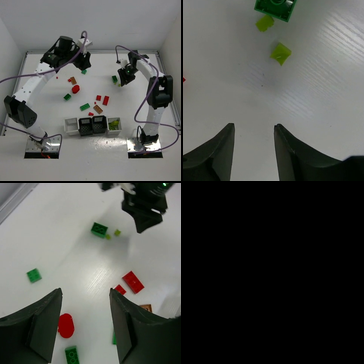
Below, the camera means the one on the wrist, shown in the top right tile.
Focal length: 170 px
1. Looking at the image, is the dark green block at pixel (276, 4) situated on the gripper's left or right? Tell me briefly.
right
2. Determine the axial distance between the fingertips and the dark green block at pixel (276, 4). Give it in centimeters. No need to be exact. Tell me briefly.
8cm in the pointing direction.
